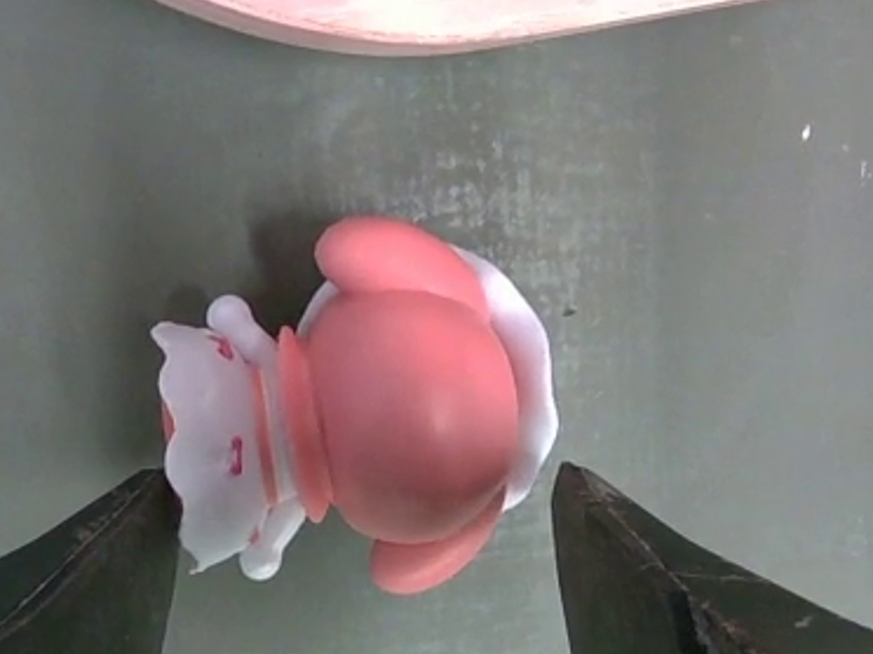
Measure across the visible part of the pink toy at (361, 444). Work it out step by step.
True size ≈ 5.7 cm
Opposite edges: (341, 222), (373, 577)
Apparent size = √((373 − 341)² + (577 − 222)²) = 356 px
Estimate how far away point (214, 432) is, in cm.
12.4
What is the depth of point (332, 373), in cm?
13.2
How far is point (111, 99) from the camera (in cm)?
14.2
